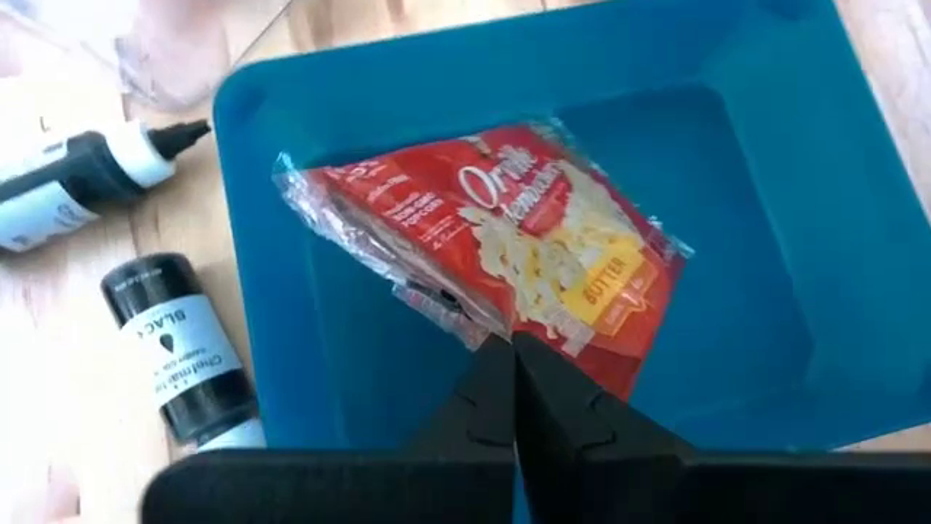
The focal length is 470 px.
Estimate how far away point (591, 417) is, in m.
0.066
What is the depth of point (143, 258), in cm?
19.7
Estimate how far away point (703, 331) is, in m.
0.234
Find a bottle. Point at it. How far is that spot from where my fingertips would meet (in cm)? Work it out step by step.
Where the fingertips would meet: pixel (513, 348), depth ≈ 11.0 cm
Bottle: pixel (95, 169), depth ≈ 20.3 cm
Forward = object depth - fingertip depth = 20.3 - 11.0 = 9.3 cm
Right of the fingertips ≈ -17.4 cm
Down from the fingertips ≈ -6.1 cm
Total distance = √(forward² + right² + down²) = √(9.3² + (-17.4)² + (-6.1)²) = 20.7 cm
